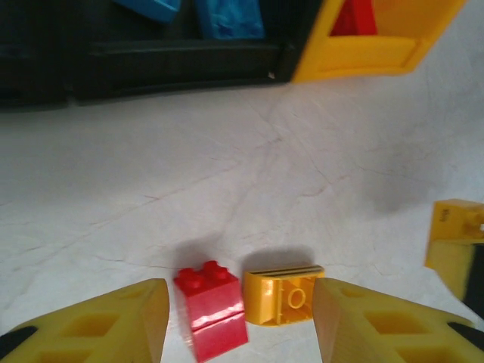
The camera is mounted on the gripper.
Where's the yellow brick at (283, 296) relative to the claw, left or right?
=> right
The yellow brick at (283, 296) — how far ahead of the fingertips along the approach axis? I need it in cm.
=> 7.4 centimetres
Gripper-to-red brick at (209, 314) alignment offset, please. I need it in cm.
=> 1.6 centimetres left, 6.1 centimetres down
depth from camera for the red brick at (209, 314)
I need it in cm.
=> 15.9 centimetres
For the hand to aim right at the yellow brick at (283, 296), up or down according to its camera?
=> down
